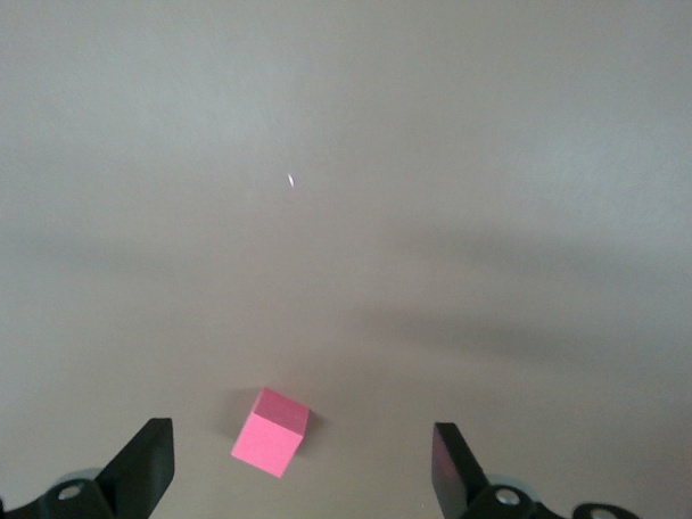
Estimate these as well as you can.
Question: What is the depth gap between the gripper fingertips and the pink block, along the approach direction only?
Answer: 29.9 cm

Question: Does the pink block lie on the left-hand or right-hand side of the gripper?
Answer: left

